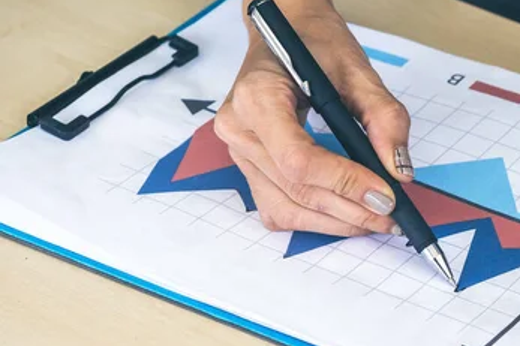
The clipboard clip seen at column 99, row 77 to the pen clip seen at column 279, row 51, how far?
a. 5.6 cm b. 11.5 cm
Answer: b
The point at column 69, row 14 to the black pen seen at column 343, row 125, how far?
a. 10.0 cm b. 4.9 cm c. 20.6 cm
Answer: c
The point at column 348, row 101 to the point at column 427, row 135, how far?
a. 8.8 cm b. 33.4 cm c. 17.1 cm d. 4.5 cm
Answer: d
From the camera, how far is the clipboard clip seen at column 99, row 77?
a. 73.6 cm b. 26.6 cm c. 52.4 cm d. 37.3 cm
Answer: a
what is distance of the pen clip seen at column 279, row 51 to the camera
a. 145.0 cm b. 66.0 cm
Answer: b
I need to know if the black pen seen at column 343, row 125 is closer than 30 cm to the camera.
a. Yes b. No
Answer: b
